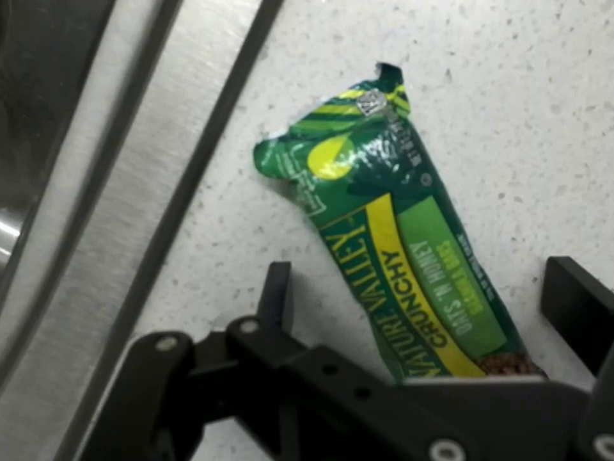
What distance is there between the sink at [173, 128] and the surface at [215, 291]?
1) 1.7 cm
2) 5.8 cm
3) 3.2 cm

2) 5.8 cm

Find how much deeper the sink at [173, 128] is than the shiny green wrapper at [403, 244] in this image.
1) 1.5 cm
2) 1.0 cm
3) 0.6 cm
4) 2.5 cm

4) 2.5 cm

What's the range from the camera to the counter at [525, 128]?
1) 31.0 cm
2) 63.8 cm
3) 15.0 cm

3) 15.0 cm

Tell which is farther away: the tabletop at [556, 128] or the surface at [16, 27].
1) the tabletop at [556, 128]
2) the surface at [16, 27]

2) the surface at [16, 27]

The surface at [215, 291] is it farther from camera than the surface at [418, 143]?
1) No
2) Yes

2) Yes

